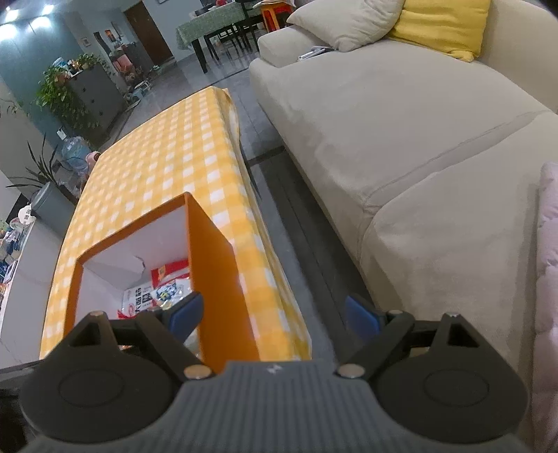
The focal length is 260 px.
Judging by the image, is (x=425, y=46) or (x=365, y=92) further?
(x=425, y=46)

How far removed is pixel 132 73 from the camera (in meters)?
3.886

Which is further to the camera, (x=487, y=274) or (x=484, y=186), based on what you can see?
(x=484, y=186)

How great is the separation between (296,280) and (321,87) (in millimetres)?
552

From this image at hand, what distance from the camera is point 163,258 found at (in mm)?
343

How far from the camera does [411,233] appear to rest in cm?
31.4

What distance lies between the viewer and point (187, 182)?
50.1 cm

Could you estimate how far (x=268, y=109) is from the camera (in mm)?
889

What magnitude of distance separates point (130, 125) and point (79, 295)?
2.936m

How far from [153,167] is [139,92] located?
154.58 inches

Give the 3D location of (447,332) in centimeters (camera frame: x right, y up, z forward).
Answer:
(5.6, -3.2, 6.7)

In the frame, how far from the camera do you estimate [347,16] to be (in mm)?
653

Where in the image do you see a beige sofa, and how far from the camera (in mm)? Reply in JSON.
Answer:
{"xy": [401, 115], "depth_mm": 416}

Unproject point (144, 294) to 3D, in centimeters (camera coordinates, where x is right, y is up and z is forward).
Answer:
(-19.9, -9.3, 35.7)

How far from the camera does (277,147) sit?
1206 millimetres

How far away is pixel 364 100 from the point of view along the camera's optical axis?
480mm

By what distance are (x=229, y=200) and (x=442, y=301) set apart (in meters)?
0.348

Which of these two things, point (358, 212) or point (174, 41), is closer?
point (358, 212)
